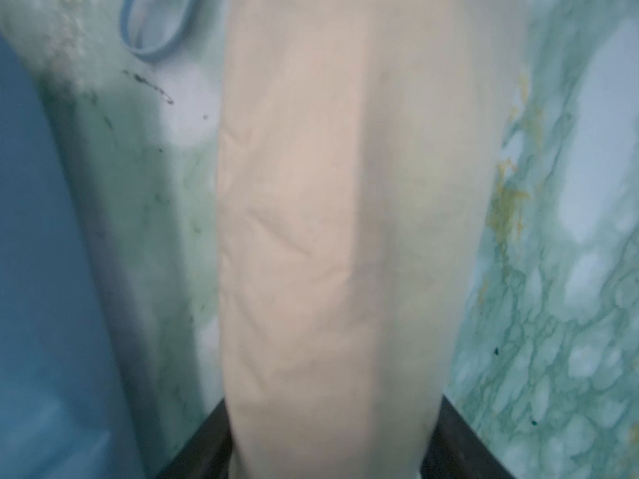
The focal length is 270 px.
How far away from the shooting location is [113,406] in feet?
0.268

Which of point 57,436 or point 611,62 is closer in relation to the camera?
point 57,436

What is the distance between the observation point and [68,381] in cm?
7.1

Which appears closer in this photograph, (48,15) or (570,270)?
(48,15)

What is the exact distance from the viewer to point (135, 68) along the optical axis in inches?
3.08

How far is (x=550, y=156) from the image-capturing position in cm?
10.9

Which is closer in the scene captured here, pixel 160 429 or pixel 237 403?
pixel 237 403

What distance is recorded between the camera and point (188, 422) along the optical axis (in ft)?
0.251

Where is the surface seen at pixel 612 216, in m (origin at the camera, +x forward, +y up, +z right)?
(0.121, 0.010, 0.137)

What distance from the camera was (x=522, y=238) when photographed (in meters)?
0.115

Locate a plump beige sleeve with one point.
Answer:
(342, 206)

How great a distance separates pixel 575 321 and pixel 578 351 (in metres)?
0.017

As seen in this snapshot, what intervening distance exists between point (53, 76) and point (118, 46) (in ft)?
0.063

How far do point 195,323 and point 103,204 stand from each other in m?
0.046

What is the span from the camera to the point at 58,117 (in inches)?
3.07

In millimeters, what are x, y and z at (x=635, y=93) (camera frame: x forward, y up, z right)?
(110, 59, 136)

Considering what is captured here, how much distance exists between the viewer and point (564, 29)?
0.325ft

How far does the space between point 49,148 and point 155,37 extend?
0.041 meters
